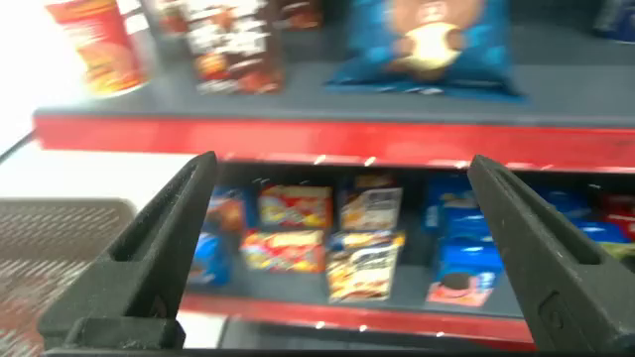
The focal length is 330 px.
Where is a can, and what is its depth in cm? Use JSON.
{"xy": [89, 19], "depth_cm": 32.2}
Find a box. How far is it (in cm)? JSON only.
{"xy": [371, 194], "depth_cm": 59.5}
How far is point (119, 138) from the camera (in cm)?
35.7
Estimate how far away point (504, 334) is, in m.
0.599
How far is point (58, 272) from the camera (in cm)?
35.1
